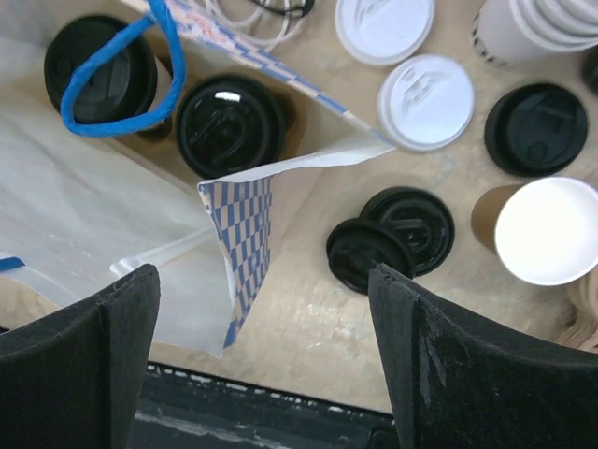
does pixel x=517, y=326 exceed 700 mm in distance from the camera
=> No.
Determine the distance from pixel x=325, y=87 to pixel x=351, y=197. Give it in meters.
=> 0.114 m.
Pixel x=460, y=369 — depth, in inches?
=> 3.3 in.
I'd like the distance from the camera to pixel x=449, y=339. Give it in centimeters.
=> 8.8 cm.
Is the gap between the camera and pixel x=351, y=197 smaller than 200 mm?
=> No.
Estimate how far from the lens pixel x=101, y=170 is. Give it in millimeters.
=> 326 mm.
